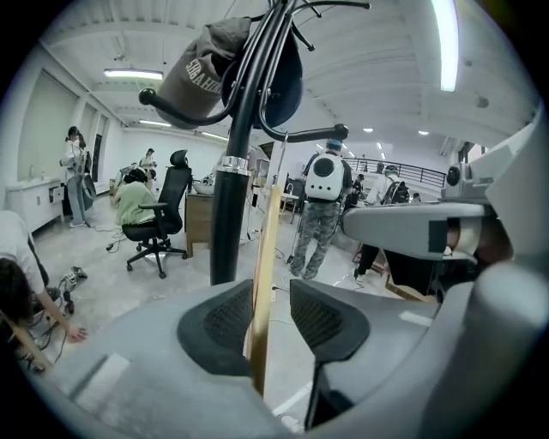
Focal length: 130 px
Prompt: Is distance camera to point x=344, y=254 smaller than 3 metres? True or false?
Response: true

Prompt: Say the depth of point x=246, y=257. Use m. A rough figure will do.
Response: 1.67 metres

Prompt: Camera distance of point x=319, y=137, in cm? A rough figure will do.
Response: 15 centimetres

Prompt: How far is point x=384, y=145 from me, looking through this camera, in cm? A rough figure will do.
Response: 287 centimetres

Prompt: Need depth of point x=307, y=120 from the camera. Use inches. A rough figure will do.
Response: 112 inches

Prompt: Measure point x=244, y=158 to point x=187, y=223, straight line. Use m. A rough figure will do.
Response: 1.44 metres

